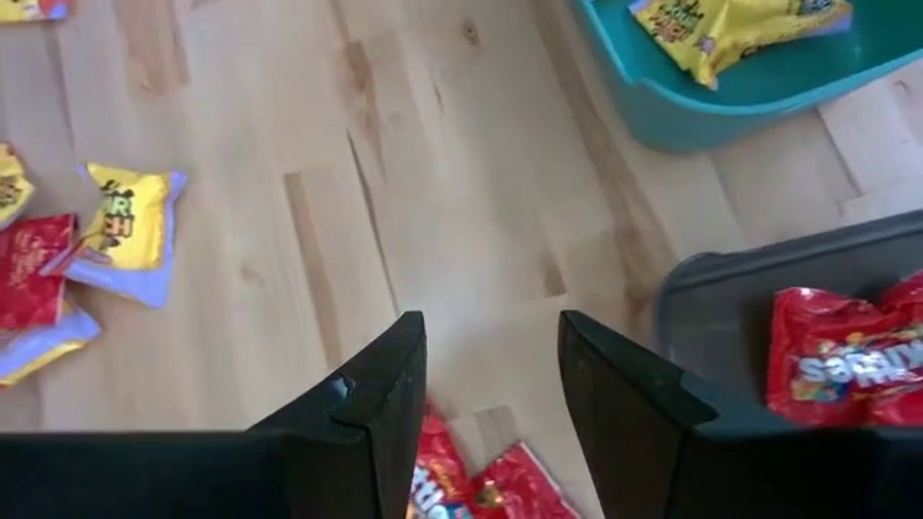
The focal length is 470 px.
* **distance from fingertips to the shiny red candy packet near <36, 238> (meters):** 0.31
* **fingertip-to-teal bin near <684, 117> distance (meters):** 0.12
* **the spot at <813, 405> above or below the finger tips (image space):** below
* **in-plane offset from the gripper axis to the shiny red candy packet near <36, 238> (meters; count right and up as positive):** [-0.26, -0.03]
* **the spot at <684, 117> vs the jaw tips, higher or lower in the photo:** higher
